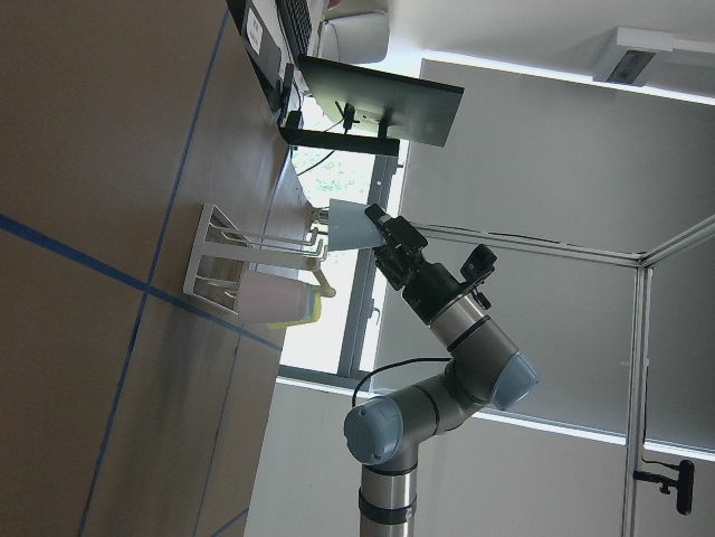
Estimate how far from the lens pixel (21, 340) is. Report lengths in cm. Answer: 41.9 cm
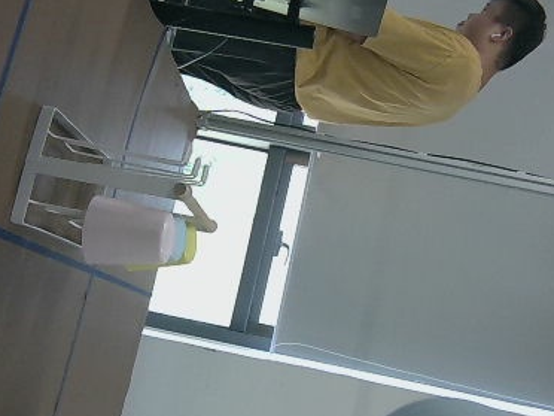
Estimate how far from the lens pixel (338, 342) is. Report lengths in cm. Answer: 254.4 cm
